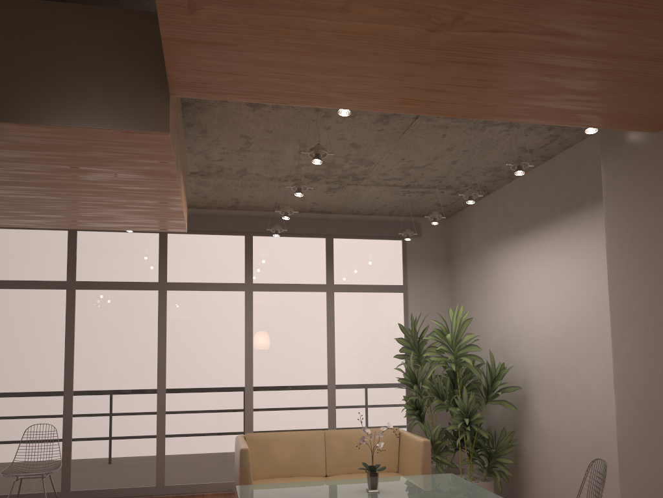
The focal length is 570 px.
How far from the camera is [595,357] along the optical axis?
4.68 m

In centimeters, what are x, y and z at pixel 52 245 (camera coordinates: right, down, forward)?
(-322, -3, 664)

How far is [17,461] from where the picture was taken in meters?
6.13

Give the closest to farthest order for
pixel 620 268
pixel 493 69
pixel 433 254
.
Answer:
pixel 493 69 → pixel 620 268 → pixel 433 254

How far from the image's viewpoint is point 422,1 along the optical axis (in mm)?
2046

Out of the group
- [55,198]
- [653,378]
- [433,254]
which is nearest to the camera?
[653,378]

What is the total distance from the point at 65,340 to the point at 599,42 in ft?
20.0

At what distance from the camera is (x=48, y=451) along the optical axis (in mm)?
5962

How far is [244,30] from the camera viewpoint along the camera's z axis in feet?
7.22

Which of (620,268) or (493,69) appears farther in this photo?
(620,268)

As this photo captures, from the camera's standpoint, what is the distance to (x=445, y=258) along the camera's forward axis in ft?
25.1

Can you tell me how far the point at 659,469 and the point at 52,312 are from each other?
6.08 m

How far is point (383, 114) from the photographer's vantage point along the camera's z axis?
445 centimetres

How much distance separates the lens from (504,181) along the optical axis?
243 inches

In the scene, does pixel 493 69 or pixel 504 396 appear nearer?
pixel 493 69

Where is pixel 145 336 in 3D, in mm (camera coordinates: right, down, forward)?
(-2183, 1030, 6662)

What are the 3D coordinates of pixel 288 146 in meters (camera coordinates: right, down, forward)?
(-0.37, -0.88, 5.07)

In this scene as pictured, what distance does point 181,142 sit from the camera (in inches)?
151

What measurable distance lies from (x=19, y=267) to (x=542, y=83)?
236 inches

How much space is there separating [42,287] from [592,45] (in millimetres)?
6140

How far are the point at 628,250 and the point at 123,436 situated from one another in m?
5.54

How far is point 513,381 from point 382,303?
2008 millimetres

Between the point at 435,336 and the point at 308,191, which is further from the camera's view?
the point at 308,191
